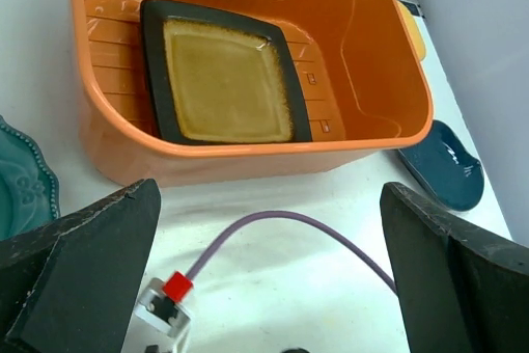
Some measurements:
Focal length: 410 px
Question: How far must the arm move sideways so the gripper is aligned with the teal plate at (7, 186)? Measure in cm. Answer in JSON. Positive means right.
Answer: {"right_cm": -24.2}

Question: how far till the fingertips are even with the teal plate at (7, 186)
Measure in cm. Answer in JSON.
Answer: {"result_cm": 11.6}

